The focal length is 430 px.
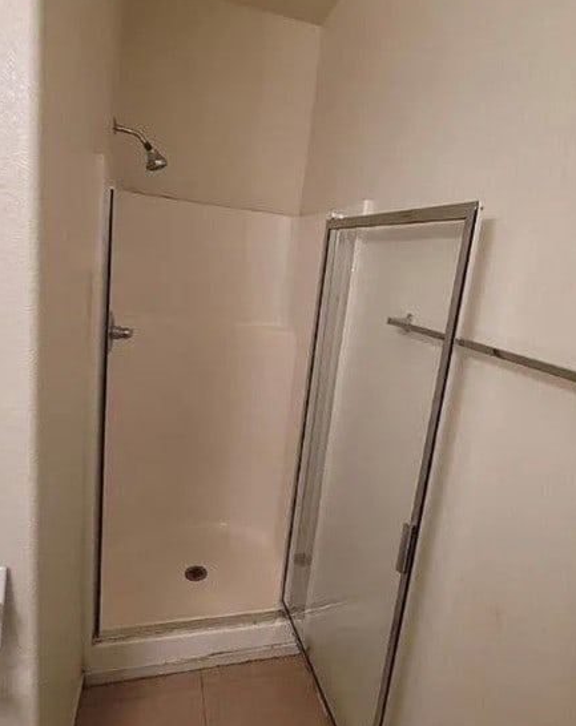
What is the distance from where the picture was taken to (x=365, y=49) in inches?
55.6

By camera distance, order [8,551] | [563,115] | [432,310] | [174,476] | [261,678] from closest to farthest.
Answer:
[563,115]
[8,551]
[432,310]
[261,678]
[174,476]

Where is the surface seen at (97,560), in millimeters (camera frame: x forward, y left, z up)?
(1548, 644, -660)

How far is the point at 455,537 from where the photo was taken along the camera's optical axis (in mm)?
926

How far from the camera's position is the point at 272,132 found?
1939 mm

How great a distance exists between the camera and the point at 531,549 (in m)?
0.73

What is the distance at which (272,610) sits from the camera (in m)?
1.76

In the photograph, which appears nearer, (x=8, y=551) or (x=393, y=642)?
(x=8, y=551)

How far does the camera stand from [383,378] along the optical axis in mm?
1251

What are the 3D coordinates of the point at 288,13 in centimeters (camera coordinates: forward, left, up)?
(177, 0, 154)

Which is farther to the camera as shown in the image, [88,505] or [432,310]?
[88,505]

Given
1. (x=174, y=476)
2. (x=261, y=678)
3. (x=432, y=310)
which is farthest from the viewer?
(x=174, y=476)

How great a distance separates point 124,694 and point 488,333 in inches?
62.9

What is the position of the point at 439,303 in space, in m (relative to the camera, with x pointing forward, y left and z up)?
(1.00, -0.36, 0.14)

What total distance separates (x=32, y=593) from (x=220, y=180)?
169cm

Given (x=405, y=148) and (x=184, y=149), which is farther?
(x=184, y=149)

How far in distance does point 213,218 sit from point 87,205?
0.91 metres

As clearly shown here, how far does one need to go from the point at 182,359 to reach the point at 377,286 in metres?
1.09

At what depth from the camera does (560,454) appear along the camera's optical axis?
2.25 feet

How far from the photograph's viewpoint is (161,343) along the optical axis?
1.99m

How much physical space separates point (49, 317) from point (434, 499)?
2.92 feet

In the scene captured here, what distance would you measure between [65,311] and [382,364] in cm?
83

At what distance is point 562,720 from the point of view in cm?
68
